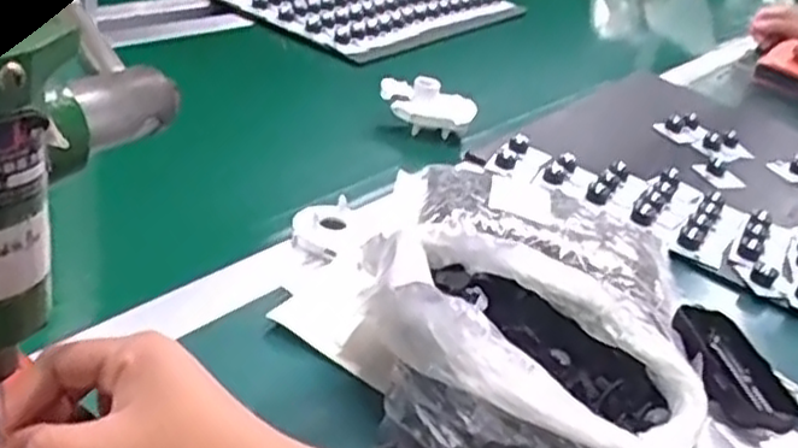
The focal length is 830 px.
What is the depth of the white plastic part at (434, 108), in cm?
88.0
